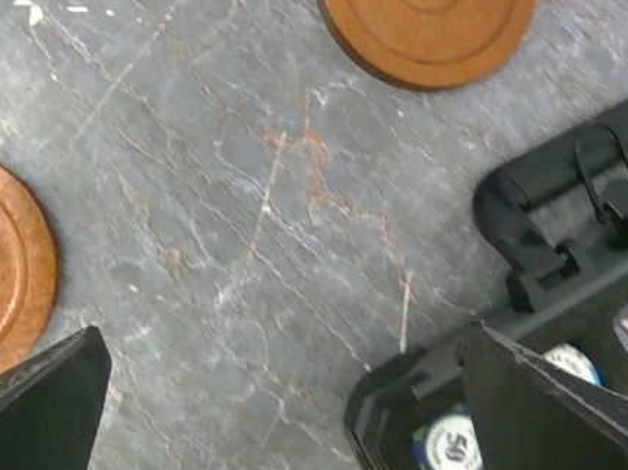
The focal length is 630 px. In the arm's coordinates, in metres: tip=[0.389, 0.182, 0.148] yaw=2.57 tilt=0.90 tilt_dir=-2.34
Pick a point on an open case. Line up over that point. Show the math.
Open case: at (551, 254)
Where the gripper would land: (214, 305)
Error right in the picture ≈ 0.142 m
Error up in the picture ≈ 0.022 m
Picture right, in the arm's axes = (cos(yaw), sin(yaw)) = (cos(2.57), sin(2.57)) = (-0.841, 0.541)
Picture up, in the arm's axes = (-sin(yaw), cos(yaw)) = (-0.541, -0.841)
Move = error right × picture right + error up × picture up = 0.142 × (-0.841, 0.541) + 0.022 × (-0.541, -0.841) = (-0.131, 0.058) m
Goal = tip + move = (0.389, 0.182) + (-0.131, 0.058) = (0.258, 0.240) m
Distance to move = √((-0.131)² + 0.058²) = 0.143 m
Lined up before moving (within 0.02 m)? 0.143 ≥ 0.02, so no
